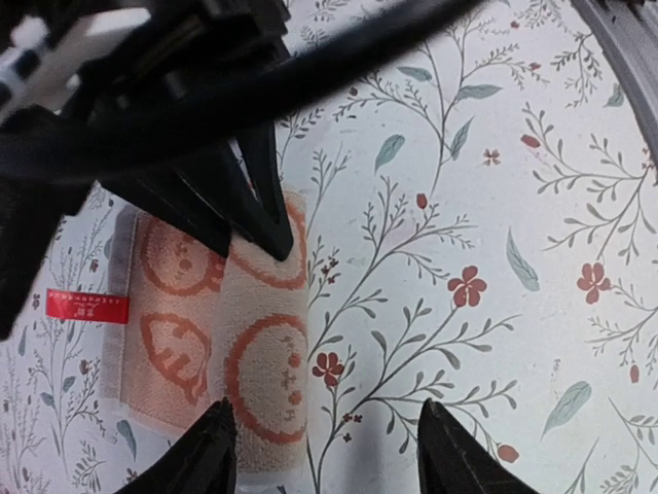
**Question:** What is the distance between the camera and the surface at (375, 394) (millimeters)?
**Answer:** 145

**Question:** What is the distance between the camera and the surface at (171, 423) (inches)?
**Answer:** 6.2

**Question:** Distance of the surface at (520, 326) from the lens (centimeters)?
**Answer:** 13.5

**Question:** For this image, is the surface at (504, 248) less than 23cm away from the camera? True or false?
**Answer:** True

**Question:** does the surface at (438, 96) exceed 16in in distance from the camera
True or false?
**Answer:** False

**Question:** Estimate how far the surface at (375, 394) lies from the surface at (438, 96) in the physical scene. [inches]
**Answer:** 6.5

